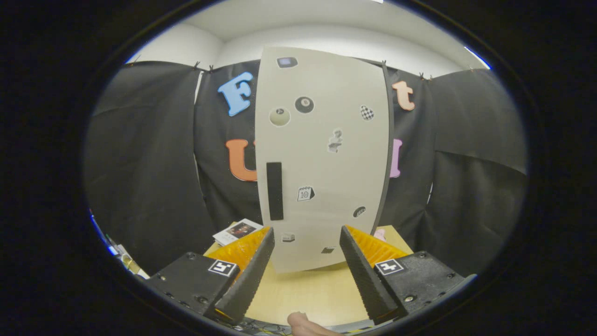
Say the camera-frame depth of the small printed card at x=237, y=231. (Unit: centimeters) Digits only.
71.2

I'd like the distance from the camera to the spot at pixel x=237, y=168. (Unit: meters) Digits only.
0.972

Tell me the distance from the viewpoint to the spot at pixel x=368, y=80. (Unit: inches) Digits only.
12.1

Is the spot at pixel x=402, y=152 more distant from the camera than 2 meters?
no

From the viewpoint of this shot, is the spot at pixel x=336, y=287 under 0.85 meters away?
yes

